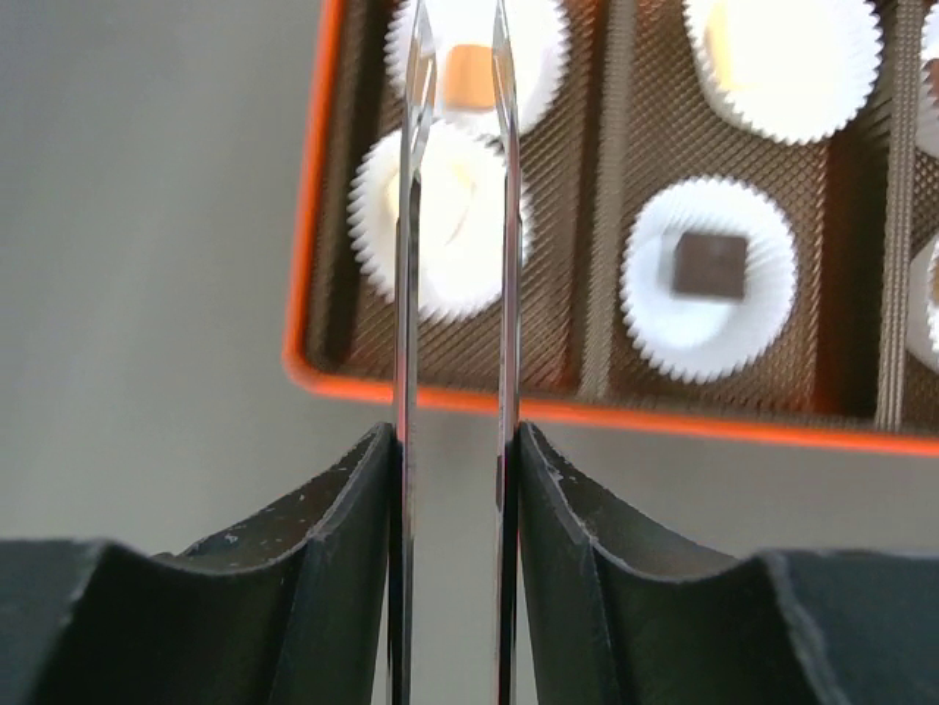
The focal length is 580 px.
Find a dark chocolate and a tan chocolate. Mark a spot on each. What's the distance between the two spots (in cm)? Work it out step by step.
Dark chocolate: at (709, 263), depth ≈ 22.7 cm
Tan chocolate: at (467, 81), depth ≈ 23.5 cm
Gap across the image ≈ 12.3 cm
Depth gap = 23.5 - 22.7 = 0.8 cm
Straight-line distance = √(gap across the image² + depth gap²) = √(12.3² + 0.8²) = 12.3 cm
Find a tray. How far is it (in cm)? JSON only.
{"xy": [842, 375], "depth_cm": 21.8}
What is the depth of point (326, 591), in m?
0.070
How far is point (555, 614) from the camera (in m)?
0.085
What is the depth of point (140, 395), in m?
0.253
